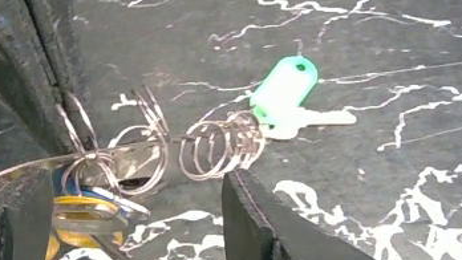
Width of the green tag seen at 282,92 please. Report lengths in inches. 0.9
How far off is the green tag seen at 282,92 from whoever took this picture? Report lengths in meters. 0.309
